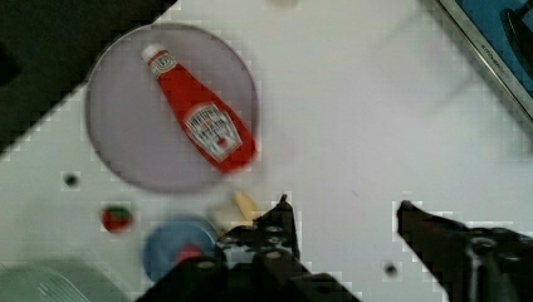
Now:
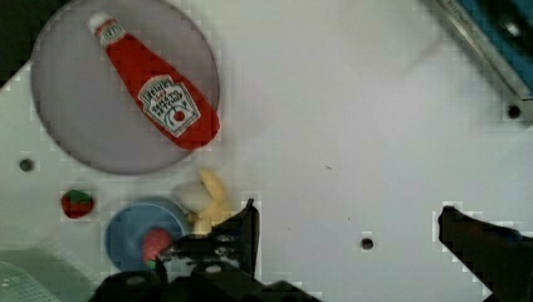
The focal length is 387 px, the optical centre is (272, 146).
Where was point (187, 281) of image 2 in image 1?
on the gripper
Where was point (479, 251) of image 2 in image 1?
on the gripper
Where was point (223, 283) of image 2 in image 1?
on the gripper
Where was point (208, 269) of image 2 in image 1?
on the gripper
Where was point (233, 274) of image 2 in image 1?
on the gripper
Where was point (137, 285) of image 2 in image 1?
on the gripper
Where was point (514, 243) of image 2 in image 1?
on the gripper
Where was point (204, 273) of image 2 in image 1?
on the gripper
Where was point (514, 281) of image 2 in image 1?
on the gripper
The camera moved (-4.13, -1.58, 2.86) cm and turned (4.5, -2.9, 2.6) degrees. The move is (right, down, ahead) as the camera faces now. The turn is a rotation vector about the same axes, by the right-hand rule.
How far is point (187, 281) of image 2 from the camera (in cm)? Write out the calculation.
Same point in image 1: it moves with the camera, so can't triangulate
Estimated depth ~ 10.4 cm
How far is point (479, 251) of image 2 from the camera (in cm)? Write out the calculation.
Same point in image 1: it moves with the camera, so can't triangulate
Estimated depth ~ 14.1 cm
